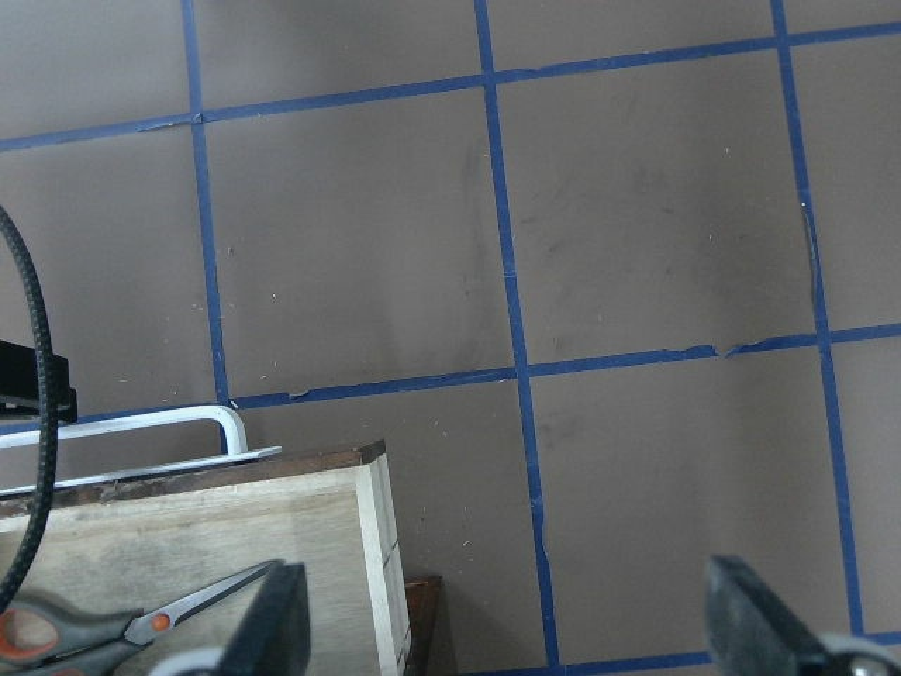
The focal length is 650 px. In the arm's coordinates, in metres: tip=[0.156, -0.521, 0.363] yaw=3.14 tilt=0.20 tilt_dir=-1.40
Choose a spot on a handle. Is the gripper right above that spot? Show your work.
Handle: pixel (76, 630)
Where the gripper would land: (490, 453)
Gap right in the image: about -0.258 m
Gap up in the image: about -0.093 m
Image right, in the arm's axes = (cos(yaw), sin(yaw)) = (cos(3.14), sin(3.14)) = (-1.000, 0.002)
Image up, in the arm's axes = (-sin(yaw), cos(yaw)) = (-0.002, -1.000)
Move = gap right * image right + gap up * image up = -0.258 * (-1.000, 0.002) + (-0.093) * (-0.002, -1.000) = (0.258, 0.092) m
Target = tip + move = (0.156, -0.521) + (0.258, 0.092) = (0.414, -0.429) m
Distance to move = sqrt(0.258^2 + 0.092^2) = 0.274 m
Lined up (within 0.02 m)? 0.274 >= 0.02, so no
